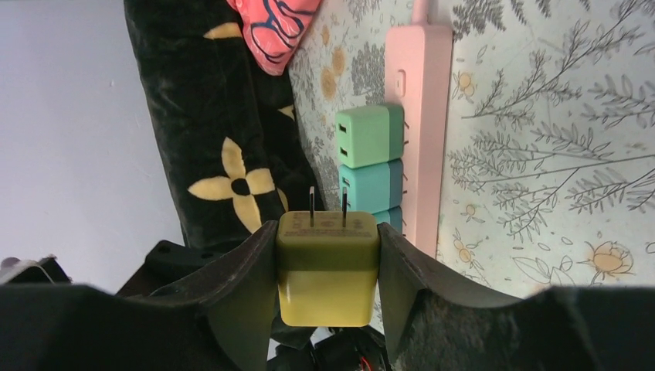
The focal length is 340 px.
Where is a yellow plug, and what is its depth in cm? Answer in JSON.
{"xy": [328, 239], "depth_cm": 12.6}
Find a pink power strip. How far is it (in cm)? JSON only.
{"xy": [419, 42], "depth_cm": 21.5}
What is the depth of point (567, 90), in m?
0.17
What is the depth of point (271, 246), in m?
0.12
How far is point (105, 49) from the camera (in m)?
0.67
